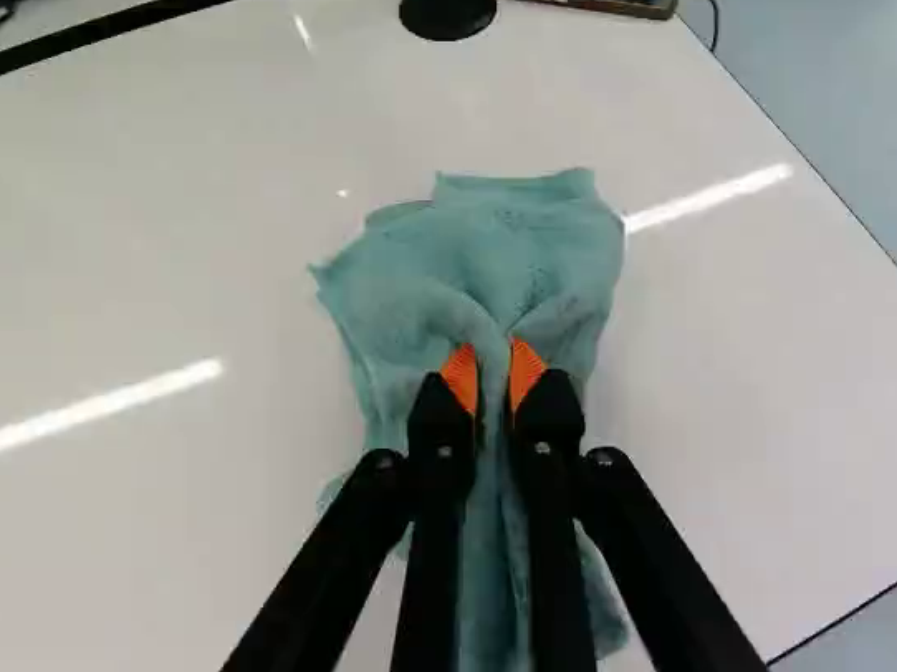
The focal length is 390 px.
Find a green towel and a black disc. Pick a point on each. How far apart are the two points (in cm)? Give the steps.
Green towel: pixel (492, 260), depth ≈ 17.1 cm
Black disc: pixel (450, 7), depth ≈ 36.0 cm
Offset across the image ≈ 25.0 cm
Depth offset = 36.0 - 17.1 = 18.9 cm
Total distance = √(offset across the image² + depth offset²) = √(25.0² + 18.9²) = 31.3 cm
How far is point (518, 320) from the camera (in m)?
0.16
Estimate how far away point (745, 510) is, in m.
0.20
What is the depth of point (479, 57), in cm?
33.7
